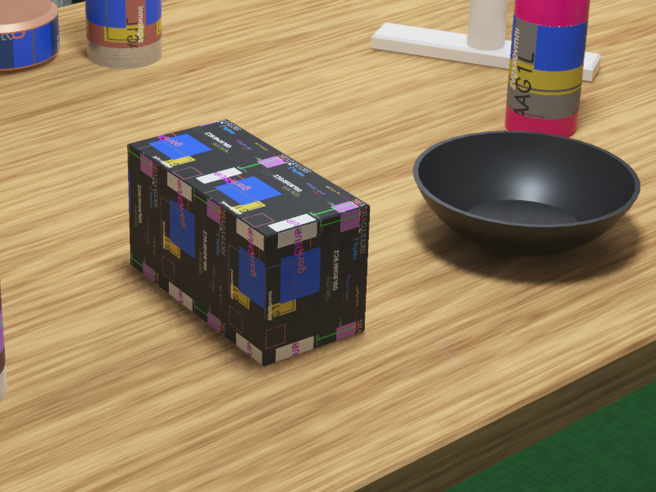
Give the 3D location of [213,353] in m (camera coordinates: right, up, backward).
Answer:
(-0.057, -0.053, -0.853)

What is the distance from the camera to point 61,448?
77.7 centimetres

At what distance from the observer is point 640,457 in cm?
234.2

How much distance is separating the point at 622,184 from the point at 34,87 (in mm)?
410

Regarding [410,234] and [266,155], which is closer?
[266,155]

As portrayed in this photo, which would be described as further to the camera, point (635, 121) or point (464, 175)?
point (635, 121)

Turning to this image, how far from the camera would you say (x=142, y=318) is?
0.88 metres

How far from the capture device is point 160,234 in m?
0.90

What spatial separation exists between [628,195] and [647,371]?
11.8cm

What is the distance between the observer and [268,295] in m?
0.83

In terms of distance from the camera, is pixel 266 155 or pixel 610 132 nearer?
pixel 266 155

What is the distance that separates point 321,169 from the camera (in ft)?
3.45

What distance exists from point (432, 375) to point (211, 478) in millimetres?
137

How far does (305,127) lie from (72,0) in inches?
71.61

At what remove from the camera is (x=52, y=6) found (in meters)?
1.19

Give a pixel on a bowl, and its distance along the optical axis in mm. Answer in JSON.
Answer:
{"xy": [525, 190], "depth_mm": 1014}

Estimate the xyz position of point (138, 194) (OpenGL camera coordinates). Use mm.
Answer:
(-100, 27, -904)

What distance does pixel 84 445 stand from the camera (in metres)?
0.78
